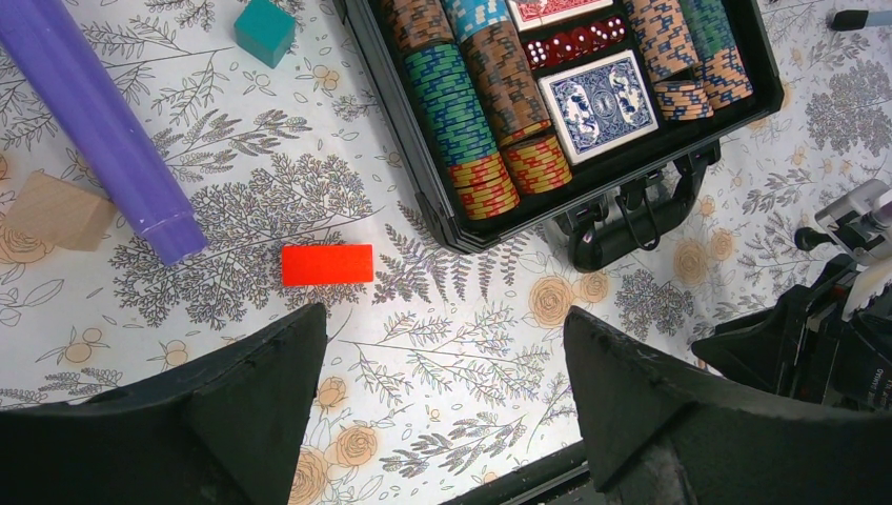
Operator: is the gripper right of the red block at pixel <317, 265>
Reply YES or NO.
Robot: YES.
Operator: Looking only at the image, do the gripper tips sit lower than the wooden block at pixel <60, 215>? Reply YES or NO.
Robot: YES.
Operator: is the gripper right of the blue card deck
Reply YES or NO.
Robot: NO.
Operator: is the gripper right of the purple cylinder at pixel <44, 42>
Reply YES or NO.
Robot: YES.
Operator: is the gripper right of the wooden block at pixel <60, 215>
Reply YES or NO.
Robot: YES.
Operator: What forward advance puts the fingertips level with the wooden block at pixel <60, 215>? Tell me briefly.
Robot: The wooden block at pixel <60, 215>: 0.075 m.
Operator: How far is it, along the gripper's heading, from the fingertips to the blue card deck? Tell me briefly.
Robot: Around 0.226 m to go.
